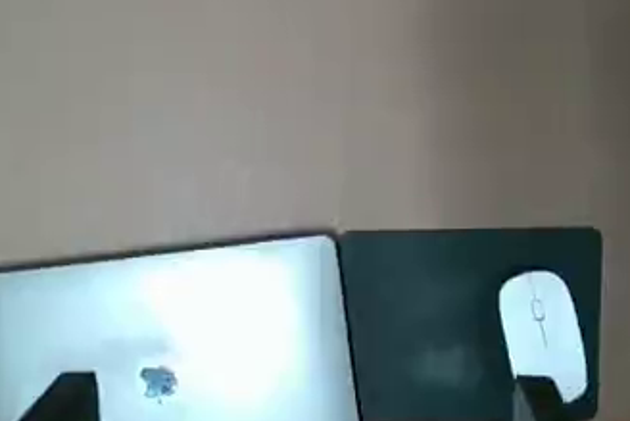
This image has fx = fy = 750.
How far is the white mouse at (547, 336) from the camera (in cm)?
58.0
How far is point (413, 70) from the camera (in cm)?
57.3
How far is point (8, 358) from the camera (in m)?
0.597
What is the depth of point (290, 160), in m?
0.582
